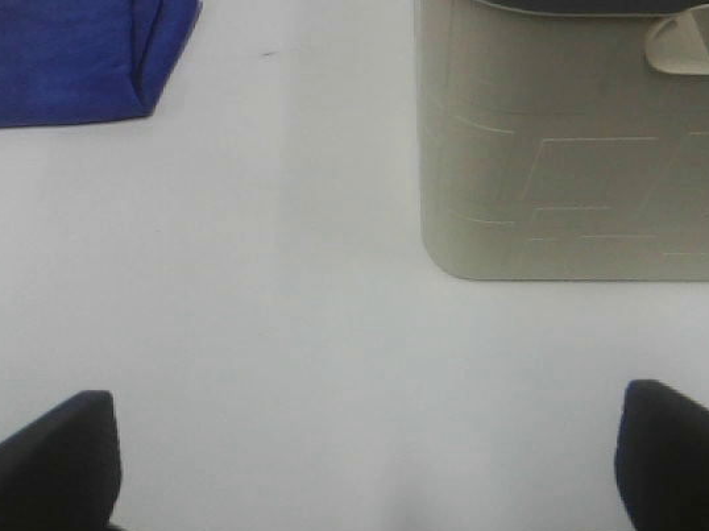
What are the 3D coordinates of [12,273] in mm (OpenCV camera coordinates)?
(-205, 5, 402)

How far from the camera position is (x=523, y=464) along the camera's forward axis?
33.9 cm

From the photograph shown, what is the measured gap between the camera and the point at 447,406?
1.166 ft

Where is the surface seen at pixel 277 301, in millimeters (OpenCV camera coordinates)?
(-46, 21, 391)

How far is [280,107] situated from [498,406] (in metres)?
0.261

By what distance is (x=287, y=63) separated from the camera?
501 millimetres

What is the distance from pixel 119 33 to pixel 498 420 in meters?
0.391

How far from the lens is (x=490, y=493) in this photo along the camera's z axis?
332 mm

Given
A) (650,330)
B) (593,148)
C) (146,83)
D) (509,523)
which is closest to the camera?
(593,148)

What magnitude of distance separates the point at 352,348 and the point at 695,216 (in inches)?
7.47

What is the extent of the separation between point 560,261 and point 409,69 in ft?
0.686

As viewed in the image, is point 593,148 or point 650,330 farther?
point 650,330

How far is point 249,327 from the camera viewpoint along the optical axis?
38.2 centimetres

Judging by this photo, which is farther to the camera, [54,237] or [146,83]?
[146,83]

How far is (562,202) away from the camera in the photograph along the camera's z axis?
0.315 metres

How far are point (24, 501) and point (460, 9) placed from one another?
0.666 feet

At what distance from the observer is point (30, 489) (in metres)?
0.092

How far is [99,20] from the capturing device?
510 mm

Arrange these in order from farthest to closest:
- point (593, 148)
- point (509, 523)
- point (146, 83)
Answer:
1. point (146, 83)
2. point (509, 523)
3. point (593, 148)

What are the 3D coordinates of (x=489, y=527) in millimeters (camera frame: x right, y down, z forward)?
(66, 128, 323)

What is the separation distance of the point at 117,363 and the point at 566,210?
253 mm

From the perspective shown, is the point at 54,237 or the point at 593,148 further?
the point at 54,237

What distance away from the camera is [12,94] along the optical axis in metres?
0.469
